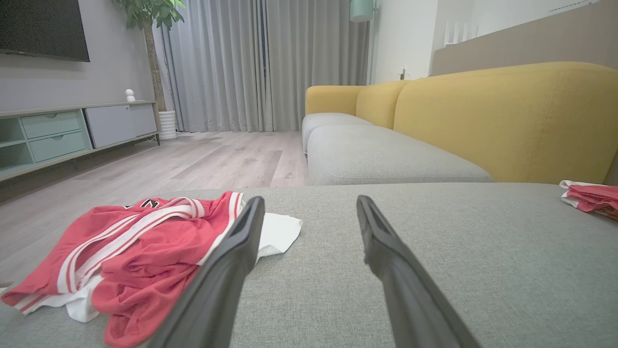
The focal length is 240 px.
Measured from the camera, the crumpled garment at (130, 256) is 0.212 m away.
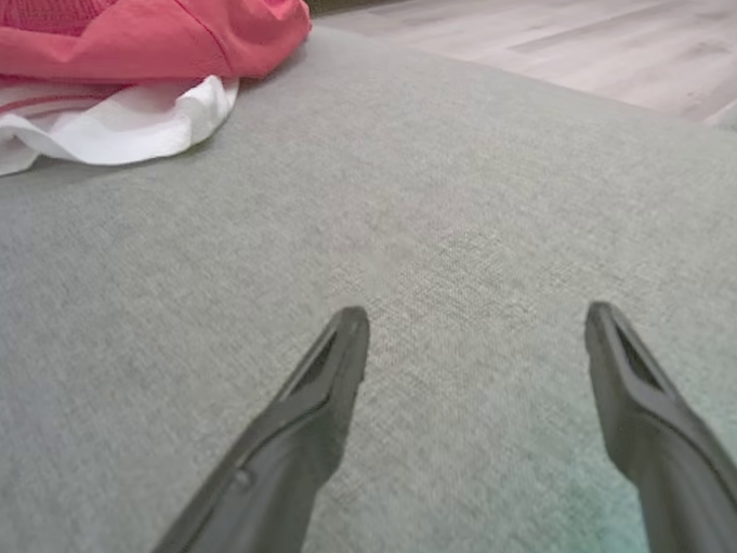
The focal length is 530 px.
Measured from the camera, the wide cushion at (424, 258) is 0.166 m away.
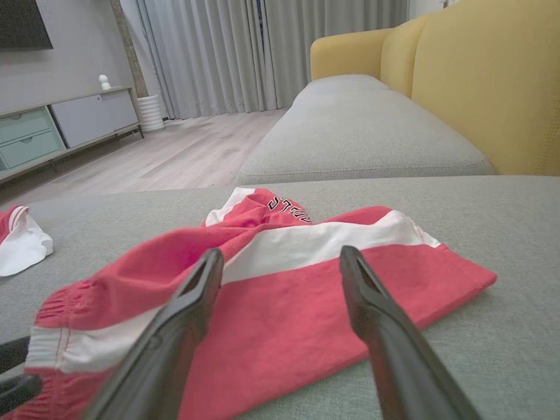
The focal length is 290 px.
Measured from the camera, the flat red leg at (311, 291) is 0.198 m away.
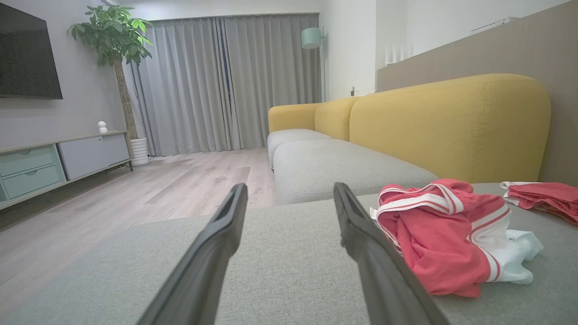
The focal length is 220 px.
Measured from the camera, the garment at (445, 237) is 0.254 m away.
